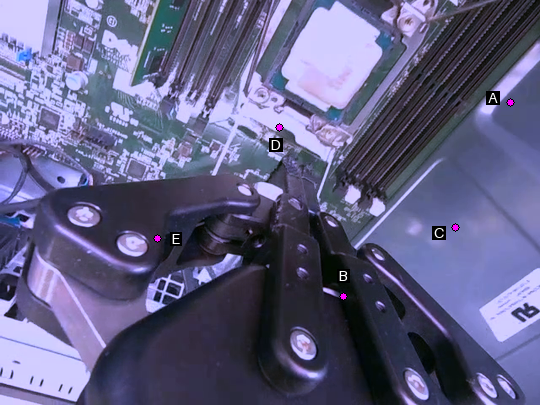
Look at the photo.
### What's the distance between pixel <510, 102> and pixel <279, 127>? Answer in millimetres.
128 millimeters.

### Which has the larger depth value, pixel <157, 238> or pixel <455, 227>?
Pixel <455, 227>.

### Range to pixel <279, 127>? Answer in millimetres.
199 millimeters.

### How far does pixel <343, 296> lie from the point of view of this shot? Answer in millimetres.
91 millimeters.

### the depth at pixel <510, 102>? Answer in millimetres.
181 millimeters.

